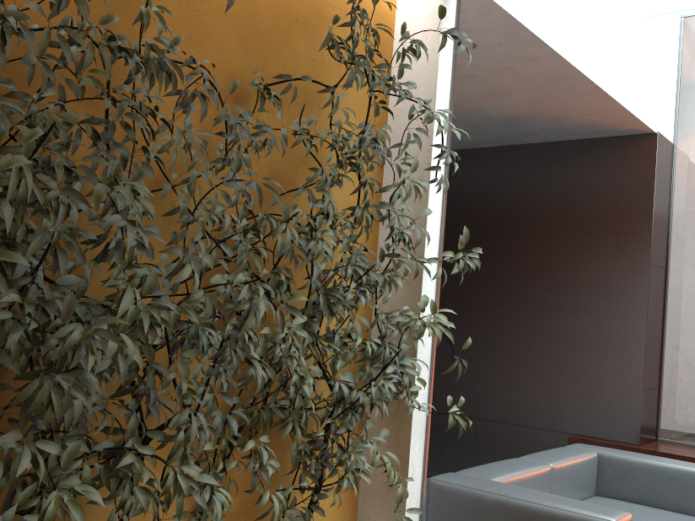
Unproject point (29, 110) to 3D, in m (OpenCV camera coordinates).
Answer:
(-0.78, -0.37, 1.82)

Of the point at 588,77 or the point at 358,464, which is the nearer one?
the point at 358,464

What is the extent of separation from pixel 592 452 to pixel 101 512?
350cm

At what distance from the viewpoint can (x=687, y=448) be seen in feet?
18.8

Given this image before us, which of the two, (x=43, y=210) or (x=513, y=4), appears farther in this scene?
(x=513, y=4)

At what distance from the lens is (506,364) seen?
6384mm

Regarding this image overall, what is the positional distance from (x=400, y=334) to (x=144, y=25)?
152 cm

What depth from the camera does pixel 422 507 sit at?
10.7 feet

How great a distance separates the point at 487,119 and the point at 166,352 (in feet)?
13.1

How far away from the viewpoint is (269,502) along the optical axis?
2861 mm

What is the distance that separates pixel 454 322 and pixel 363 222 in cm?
362

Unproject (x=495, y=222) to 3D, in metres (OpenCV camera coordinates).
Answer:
(1.30, -0.34, 6.59)

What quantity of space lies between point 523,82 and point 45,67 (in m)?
3.66

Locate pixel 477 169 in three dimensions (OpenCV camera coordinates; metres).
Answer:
(1.17, -0.82, 6.75)

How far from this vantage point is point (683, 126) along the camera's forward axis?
6185 millimetres

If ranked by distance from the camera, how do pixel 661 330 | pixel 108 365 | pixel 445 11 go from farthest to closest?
pixel 661 330
pixel 445 11
pixel 108 365

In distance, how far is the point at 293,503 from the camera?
272 cm

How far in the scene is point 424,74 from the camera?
334 centimetres

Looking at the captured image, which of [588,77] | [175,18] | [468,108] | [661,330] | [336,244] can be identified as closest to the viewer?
[175,18]

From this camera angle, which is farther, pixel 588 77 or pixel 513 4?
pixel 588 77

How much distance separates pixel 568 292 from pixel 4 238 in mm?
5101

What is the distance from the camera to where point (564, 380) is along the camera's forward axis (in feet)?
19.9

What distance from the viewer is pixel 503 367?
21.0ft
